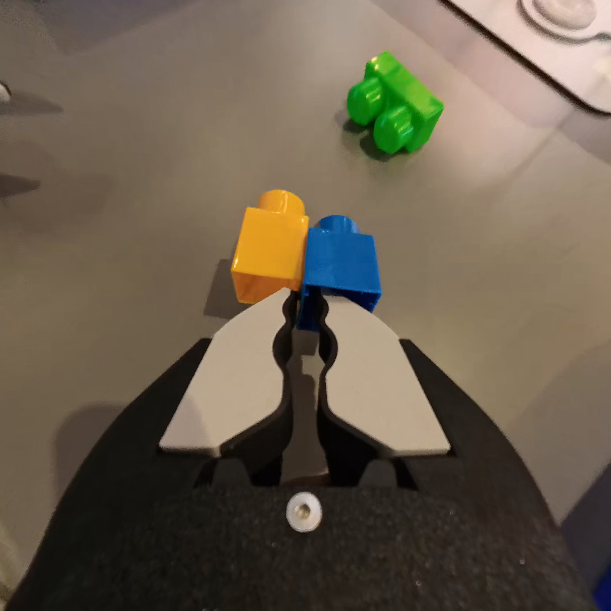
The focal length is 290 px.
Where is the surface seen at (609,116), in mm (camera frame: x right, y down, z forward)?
(273, -169, 261)

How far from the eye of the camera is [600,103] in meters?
0.259

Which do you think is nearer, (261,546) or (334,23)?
(261,546)

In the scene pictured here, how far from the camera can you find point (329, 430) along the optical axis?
0.070 m

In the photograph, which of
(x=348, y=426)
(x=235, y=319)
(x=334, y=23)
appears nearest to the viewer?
(x=348, y=426)

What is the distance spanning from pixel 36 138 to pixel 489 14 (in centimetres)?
41.2

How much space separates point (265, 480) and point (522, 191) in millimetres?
275

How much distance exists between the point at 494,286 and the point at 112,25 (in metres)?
0.366

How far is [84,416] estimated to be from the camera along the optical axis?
15.3cm

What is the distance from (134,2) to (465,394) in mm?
387

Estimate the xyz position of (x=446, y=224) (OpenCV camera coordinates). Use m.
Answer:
(0.103, -0.059, 0.211)

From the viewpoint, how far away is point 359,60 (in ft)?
0.846

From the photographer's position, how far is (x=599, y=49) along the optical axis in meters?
0.284

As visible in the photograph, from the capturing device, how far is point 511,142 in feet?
0.794

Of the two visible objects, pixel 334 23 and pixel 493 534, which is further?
pixel 334 23

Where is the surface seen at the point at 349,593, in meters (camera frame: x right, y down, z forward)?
(0.006, 0.041, 0.040)

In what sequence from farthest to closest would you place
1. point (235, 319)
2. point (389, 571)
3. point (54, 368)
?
point (54, 368) → point (235, 319) → point (389, 571)

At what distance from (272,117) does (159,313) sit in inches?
6.80

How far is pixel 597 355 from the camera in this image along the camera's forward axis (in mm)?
188

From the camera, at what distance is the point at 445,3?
0.294 m

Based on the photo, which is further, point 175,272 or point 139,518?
point 175,272

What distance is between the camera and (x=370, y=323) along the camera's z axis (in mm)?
102

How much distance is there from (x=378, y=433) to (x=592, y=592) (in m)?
0.194
